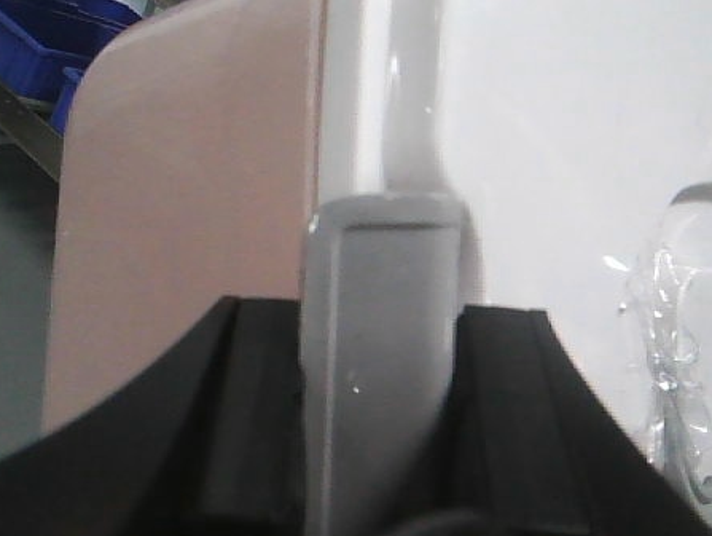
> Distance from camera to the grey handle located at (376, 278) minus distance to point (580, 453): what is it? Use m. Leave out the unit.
0.021
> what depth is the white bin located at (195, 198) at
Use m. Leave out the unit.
0.174
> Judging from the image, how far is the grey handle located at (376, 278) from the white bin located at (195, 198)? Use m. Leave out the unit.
0.083
